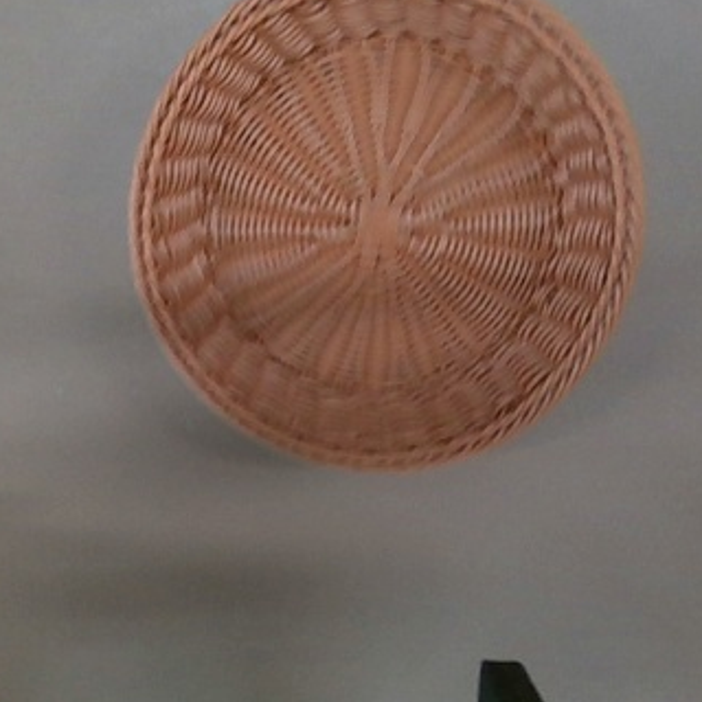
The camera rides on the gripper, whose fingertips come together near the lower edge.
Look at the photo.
### Tell me how to nudge the arm so it's aiming right at the round reddish-brown wicker basket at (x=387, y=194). Use centimetres.
right 6.9 cm, up 11.8 cm

### What's the camera's distance to the round reddish-brown wicker basket? Use centimetres.
52.2 cm

